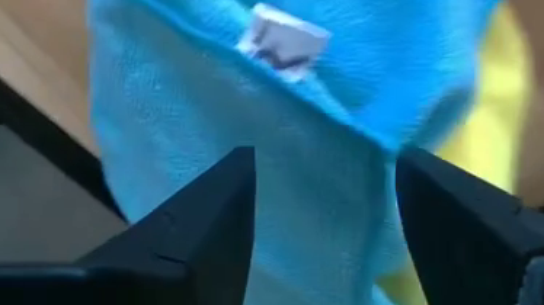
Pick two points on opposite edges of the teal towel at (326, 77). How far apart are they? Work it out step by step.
Actual span ~ 12.3 cm
Opposite edges: (87, 9), (457, 115)
Apparent span = sqrt((457 - 87)**2 + (115 - 9)**2) = 385 px
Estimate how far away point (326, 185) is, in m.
0.138
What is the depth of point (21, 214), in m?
1.160
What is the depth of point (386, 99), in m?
0.140
